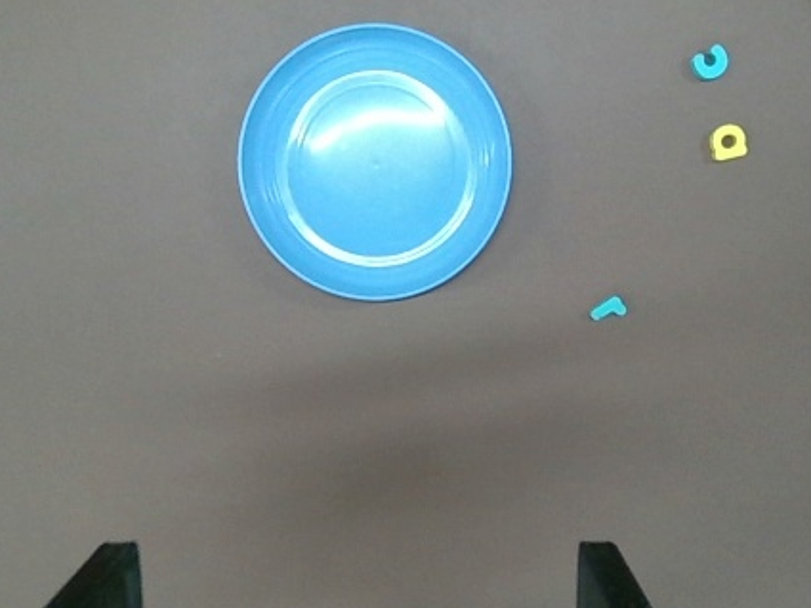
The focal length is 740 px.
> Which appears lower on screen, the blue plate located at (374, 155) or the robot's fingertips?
The robot's fingertips.
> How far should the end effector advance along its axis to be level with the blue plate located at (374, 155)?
39.5 cm.
